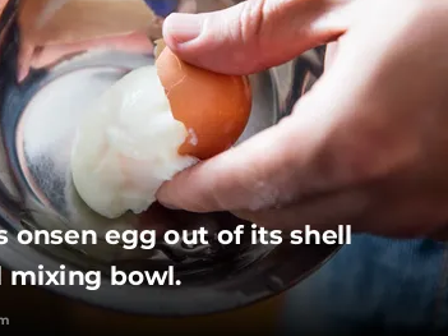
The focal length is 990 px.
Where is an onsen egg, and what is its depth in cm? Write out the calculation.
Location: (153, 132)
Opposite edges: (75, 187), (245, 77)
Span in pixels = √((245 − 75)² + (187 − 77)²) = 202 px
True span ≈ 7.0 cm
Depth = focal length × true span / span in pixels = 990 × 7.0 / 202 = 34.3 cm
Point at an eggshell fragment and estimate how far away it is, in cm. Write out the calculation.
Location: (204, 105)
Opposite edges: (162, 49), (234, 143)
Span in pixels = √((234 − 162)² + (143 − 49)²) = 118 px
True span ≈ 4.0 cm
Depth = focal length × true span / span in pixels = 990 × 4.0 / 118 = 33.6 cm
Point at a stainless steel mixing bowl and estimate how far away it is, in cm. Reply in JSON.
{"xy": [49, 65], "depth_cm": 40.8}
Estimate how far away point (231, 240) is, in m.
0.353
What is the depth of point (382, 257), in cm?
39.1
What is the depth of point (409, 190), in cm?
29.5
